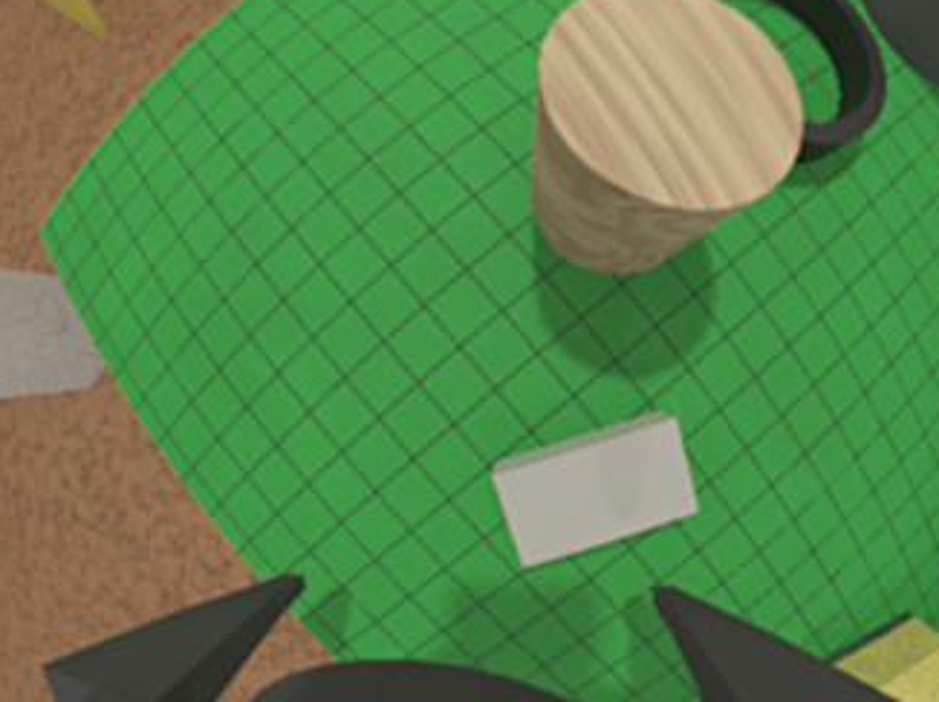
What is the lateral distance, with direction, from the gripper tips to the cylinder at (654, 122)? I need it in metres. 0.037 metres to the right
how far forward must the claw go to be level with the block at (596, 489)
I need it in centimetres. 2.3 centimetres
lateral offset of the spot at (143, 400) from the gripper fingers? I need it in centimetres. 13.4 centimetres to the left
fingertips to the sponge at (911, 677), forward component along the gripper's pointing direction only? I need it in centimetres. 0.6 centimetres
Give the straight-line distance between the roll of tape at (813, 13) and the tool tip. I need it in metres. 0.245 metres
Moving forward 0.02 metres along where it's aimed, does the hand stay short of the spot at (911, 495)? yes
